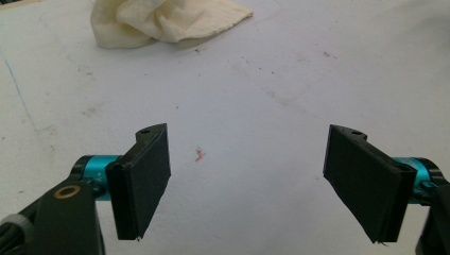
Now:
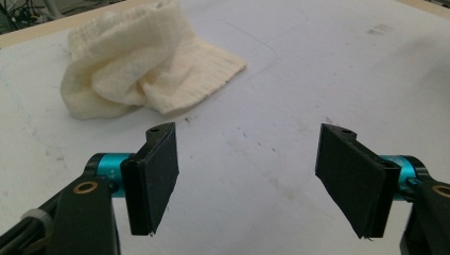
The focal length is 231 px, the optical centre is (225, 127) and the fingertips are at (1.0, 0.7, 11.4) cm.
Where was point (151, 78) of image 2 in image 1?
[166, 12]
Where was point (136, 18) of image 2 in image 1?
out of view
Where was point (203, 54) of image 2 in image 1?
[213, 5]
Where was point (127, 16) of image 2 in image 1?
out of view
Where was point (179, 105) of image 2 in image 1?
[191, 35]
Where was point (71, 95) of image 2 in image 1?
[99, 25]
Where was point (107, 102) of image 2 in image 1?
[129, 31]
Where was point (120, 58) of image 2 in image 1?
out of view
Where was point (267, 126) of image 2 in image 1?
[269, 57]
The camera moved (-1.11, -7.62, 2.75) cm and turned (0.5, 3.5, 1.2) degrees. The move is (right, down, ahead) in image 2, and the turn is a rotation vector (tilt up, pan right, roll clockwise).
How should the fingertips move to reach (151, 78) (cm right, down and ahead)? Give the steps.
In image 1: (166, 12)
Lens distortion: small
Corrected for the turn = (166, 12) rotated by (-0.5, -3.5, -1.2) degrees = (149, 14)
Disparity in y = 14 - 78 = -64 px
Pixels from centre = 14 - 127 = -113 px
Depth = (focal length · move down - pixels from centre · move ahead) / disparity = (231 · (-7.62) - (-113) · 2.75) / (-64) = (-1760.22 - (-310.75)) / (-64) = -1449.47 / (-64) = 22.6 cm
Right of the camera = (x - centre x) · depth / focal length = (151 - 225) · 22.6 / 231 = -7.2 cm
Down from the camera = (y - centre y) · depth / focal length = (78 - 127) · 22.6 / 231 = -4.8 cm
Offset = (right, down, depth) - fingertips = (-7.2, -4.8, 22.6) - (1.0, 0.7, 11.4) = (-8.2, -5.5, 11.2) cm
Would the fingertips close on that exact spot? no
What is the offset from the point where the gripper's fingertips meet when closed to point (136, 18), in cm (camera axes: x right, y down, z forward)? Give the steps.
In image 1: out of view, so can't triangulate
Depth by eye ≈ 19.1 cm
Right of the camera = (x - centre x) · depth / focal length = (136 - 225) · 19.1 / 231 = -7.4 cm
Down from the camera = (y - centre y) · depth / focal length = (18 - 127) · 19.1 / 231 = -9.0 cm
Offset = (right, down, depth) - fingertips = (-7.4, -9.0, 19.1) - (1.0, 0.7, 11.4) = (-8.4, -9.7, 7.7) cm
Would the fingertips close on that exact spot? no
